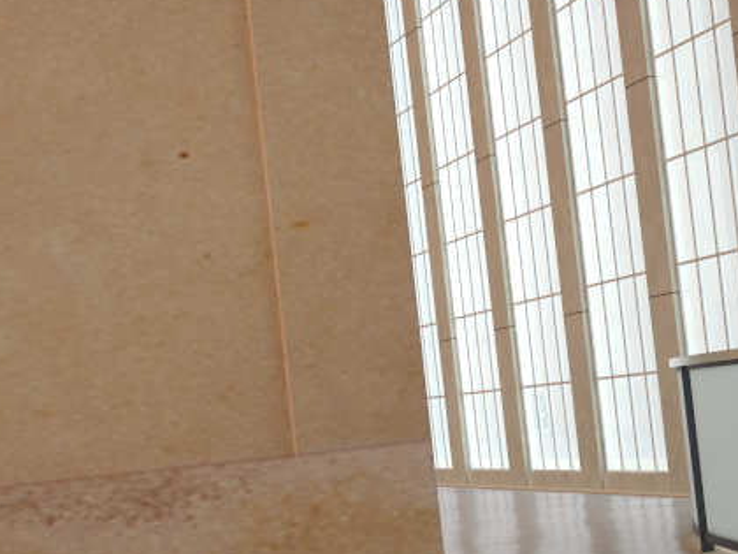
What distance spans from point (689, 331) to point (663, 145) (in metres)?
3.03

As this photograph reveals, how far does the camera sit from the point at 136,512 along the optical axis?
5681 mm

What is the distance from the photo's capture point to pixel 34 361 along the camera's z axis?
5.66 meters

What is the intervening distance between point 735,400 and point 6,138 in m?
8.34

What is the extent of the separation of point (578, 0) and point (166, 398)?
23488 mm

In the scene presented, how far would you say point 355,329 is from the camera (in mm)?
6027

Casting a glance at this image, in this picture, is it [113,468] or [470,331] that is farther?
[470,331]

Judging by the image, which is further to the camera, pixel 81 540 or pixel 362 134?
pixel 362 134

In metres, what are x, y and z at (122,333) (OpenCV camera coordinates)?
(-0.92, 0.21, 5.77)

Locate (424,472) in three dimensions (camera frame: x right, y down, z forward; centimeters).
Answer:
(21, 76, 605)

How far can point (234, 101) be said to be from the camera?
6.01 metres

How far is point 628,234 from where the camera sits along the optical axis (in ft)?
89.0

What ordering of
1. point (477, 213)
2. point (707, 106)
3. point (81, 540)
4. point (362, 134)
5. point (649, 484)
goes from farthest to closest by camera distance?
point (477, 213) → point (649, 484) → point (707, 106) → point (362, 134) → point (81, 540)

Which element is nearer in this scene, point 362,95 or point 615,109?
point 362,95

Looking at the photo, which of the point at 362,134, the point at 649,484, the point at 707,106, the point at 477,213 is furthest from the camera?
the point at 477,213

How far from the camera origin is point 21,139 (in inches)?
226

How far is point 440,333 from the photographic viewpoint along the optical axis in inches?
1394

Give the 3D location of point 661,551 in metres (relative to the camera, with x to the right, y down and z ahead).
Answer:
(2.71, 2.56, 14.64)

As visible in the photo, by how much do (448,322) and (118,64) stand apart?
95.6 feet

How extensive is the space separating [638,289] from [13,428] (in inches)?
869

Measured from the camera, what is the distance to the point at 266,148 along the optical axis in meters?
6.00

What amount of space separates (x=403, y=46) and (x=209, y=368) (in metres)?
31.4

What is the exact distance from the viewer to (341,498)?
5931 mm
